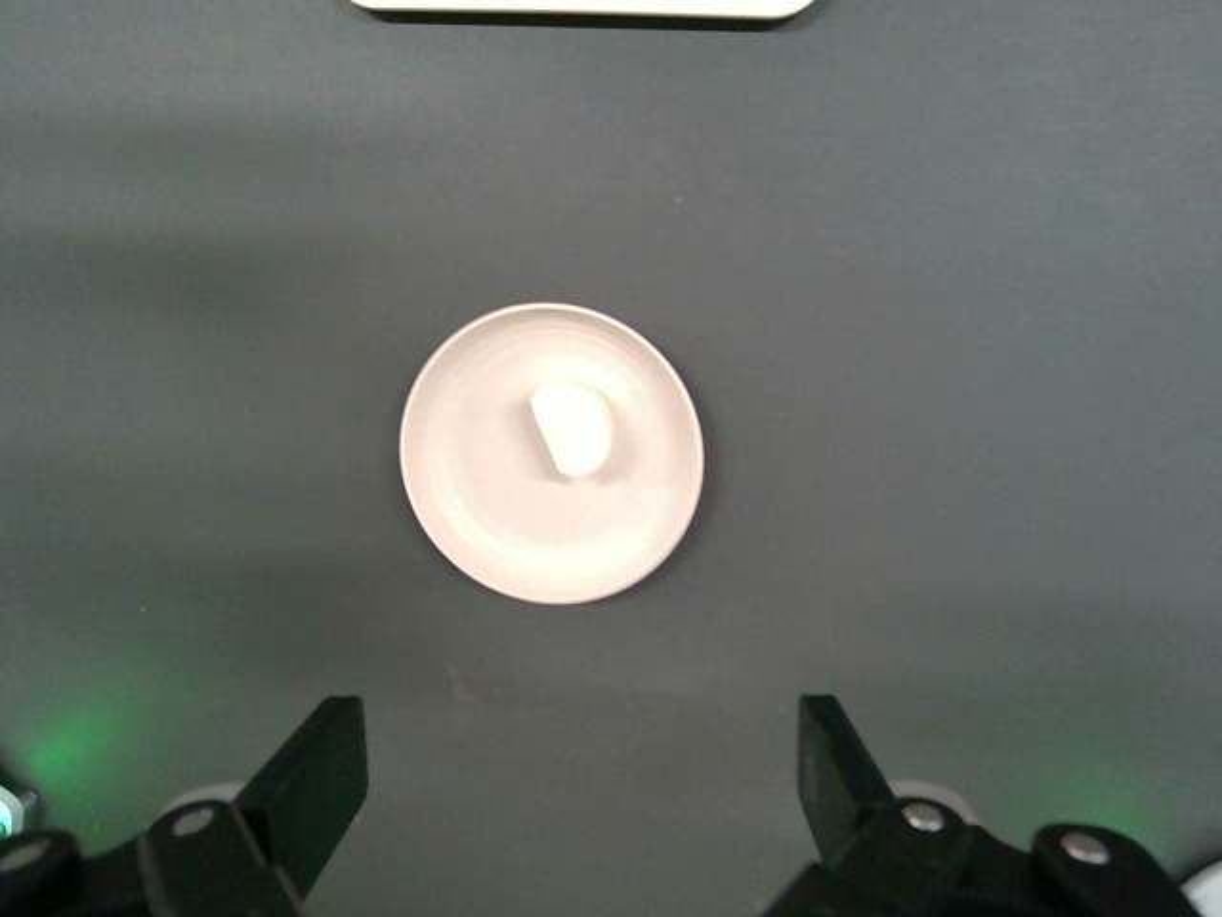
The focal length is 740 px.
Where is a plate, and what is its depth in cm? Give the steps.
Position in the image: (554, 535)
Opposite edges: (401, 453), (703, 453)
Size in the image = 703 − 401 = 302 px
True size ≈ 20.0 cm
Depth = focal length × true size / size in the image = 740 × 20.0 / 302 = 49.0 cm
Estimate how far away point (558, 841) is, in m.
0.56
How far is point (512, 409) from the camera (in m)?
0.49
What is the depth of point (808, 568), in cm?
50.8
